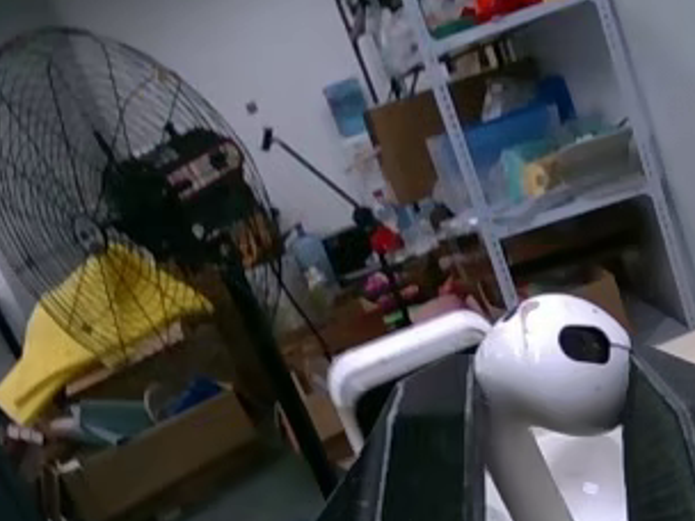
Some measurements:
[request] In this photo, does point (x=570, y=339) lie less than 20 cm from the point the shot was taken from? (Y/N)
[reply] Y
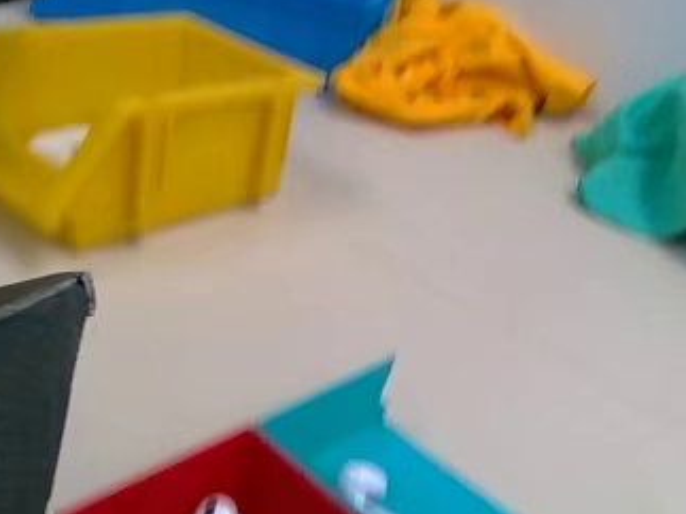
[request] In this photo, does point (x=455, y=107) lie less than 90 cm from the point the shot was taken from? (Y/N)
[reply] Y
